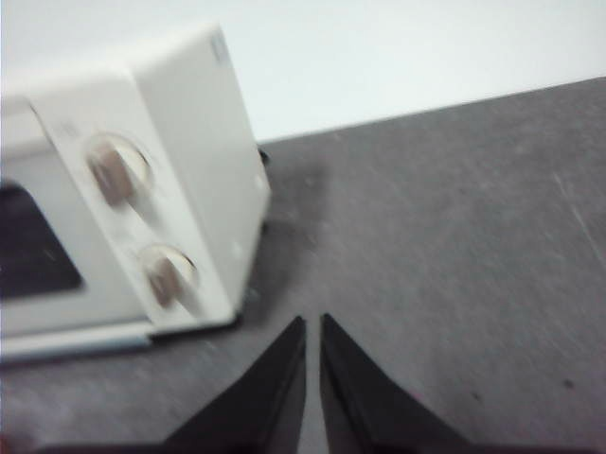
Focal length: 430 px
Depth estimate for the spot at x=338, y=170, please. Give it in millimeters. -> around 571 millimeters
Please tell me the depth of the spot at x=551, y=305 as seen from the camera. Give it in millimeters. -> around 298 millimeters
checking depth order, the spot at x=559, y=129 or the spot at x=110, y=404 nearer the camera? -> the spot at x=110, y=404
